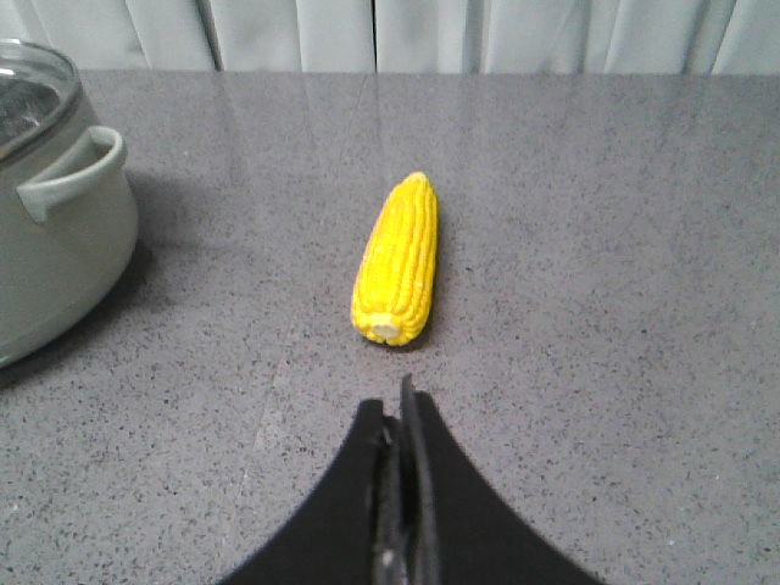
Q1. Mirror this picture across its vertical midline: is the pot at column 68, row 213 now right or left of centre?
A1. right

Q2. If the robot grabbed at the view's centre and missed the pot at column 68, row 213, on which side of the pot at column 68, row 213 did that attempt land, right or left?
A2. right

